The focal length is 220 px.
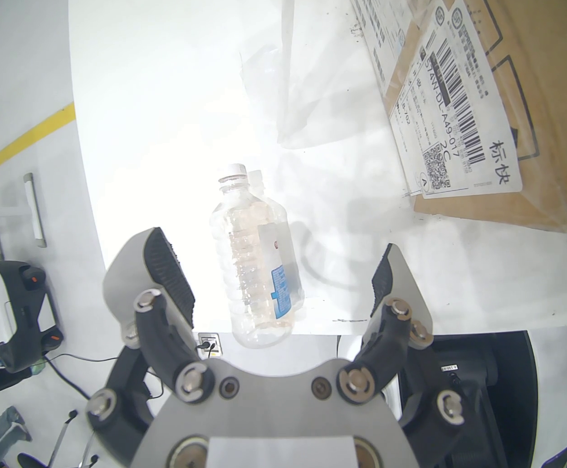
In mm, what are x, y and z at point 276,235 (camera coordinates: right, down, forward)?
(-6, 1, 213)

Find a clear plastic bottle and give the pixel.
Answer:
[250,247]

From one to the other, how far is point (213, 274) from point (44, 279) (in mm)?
1815

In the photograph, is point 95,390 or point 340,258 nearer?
point 340,258

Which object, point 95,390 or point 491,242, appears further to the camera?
point 95,390

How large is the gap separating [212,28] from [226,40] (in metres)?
0.022

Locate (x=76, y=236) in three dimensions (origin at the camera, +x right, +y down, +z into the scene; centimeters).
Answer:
(-117.6, 1.2, 115.1)

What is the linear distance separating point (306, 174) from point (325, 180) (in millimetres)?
20

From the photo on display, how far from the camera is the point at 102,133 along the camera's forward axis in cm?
26.5

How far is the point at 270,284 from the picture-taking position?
0.195 m

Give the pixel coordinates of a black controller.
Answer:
(22,307)

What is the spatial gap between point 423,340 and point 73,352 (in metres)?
2.048

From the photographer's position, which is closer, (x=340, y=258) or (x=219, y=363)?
(x=219, y=363)

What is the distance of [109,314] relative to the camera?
1.173m

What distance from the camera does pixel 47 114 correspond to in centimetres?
108.2

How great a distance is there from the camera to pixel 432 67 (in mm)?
93

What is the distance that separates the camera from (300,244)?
22.7 centimetres

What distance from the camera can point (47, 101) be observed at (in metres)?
1.068

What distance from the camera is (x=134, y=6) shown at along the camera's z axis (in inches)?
8.98
